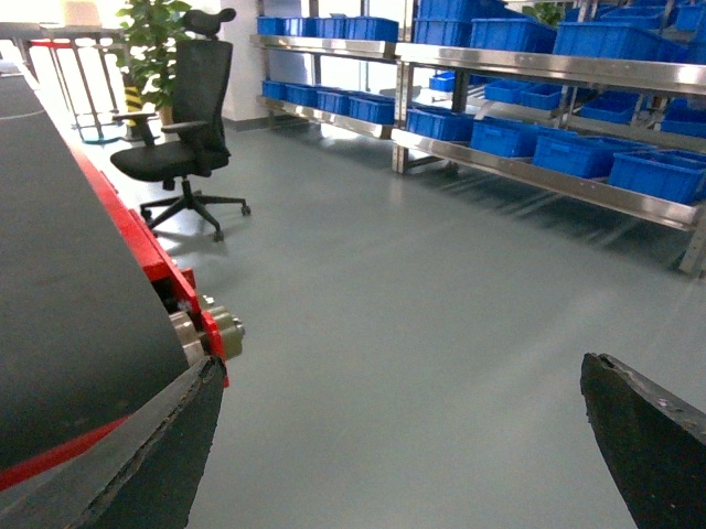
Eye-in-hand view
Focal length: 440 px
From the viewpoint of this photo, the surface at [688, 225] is 196.4 cm away.
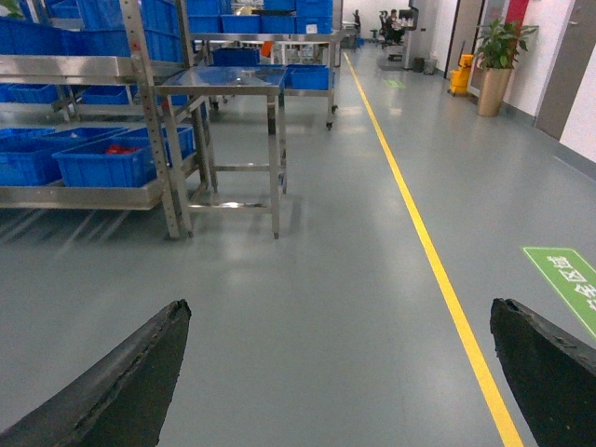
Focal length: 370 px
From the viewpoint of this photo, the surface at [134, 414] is 7.4 cm away.
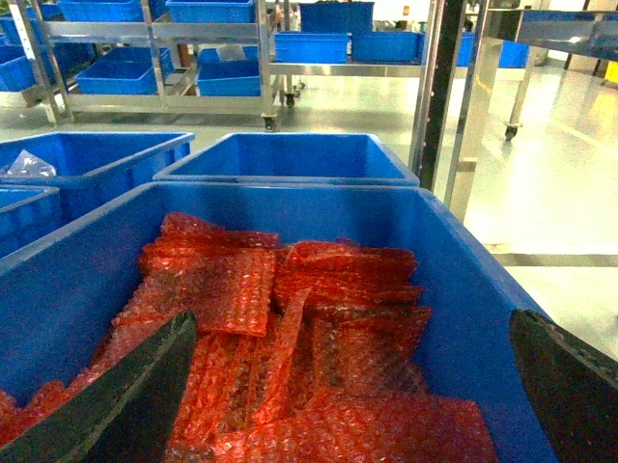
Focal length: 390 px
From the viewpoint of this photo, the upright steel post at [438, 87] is 69.3 cm away.
